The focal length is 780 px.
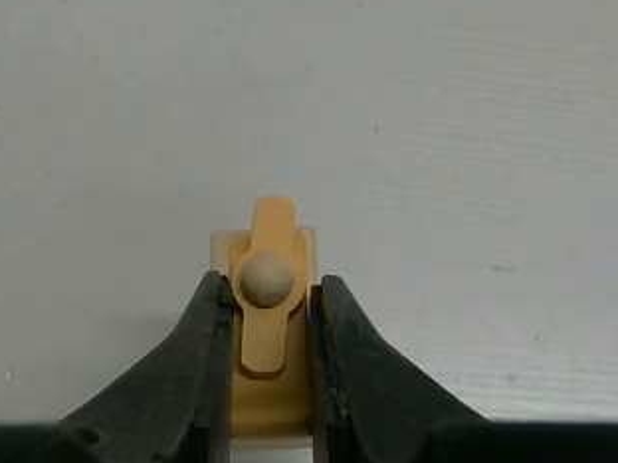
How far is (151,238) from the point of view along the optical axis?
0.329m

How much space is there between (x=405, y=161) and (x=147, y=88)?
0.399 ft

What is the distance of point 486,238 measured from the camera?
1.079 ft

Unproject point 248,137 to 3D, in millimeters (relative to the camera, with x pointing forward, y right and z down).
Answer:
(344, -27, -42)

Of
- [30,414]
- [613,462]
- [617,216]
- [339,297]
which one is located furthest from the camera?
[617,216]

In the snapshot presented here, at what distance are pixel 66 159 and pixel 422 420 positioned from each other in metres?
0.289

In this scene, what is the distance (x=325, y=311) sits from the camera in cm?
12.4

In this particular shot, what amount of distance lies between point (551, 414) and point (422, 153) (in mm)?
118

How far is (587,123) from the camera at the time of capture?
346mm

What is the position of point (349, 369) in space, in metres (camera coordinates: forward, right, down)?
(0.099, 0.005, 0.017)

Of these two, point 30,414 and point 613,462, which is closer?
point 613,462

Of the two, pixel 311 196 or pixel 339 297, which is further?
pixel 311 196

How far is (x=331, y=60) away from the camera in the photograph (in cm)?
35.7

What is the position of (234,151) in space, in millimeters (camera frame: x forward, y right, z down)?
(342, -33, -36)

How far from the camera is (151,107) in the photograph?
34.9 centimetres

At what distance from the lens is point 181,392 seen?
9.1cm

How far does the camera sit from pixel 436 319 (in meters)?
0.318

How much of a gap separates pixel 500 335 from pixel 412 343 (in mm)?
35

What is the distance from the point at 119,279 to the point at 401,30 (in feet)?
0.562

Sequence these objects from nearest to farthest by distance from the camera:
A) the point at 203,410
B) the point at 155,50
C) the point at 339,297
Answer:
the point at 203,410
the point at 339,297
the point at 155,50

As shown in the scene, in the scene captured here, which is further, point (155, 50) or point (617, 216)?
point (155, 50)

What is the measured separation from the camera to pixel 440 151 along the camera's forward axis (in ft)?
1.121

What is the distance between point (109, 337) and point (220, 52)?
0.456 ft
